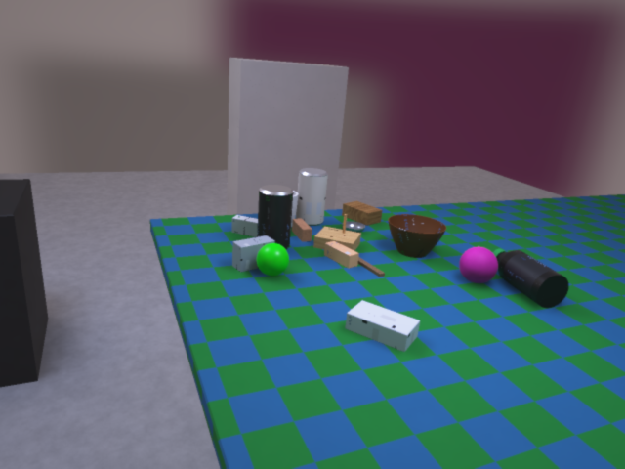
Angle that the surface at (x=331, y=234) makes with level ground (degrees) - 2°
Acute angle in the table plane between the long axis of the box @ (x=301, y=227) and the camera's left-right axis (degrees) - 70°
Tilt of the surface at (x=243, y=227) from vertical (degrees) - 0°
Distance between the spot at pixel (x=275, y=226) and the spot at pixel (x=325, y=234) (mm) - 124 mm
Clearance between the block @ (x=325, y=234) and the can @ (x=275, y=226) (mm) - 50 mm
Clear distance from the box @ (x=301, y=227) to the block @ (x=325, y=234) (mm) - 15 mm
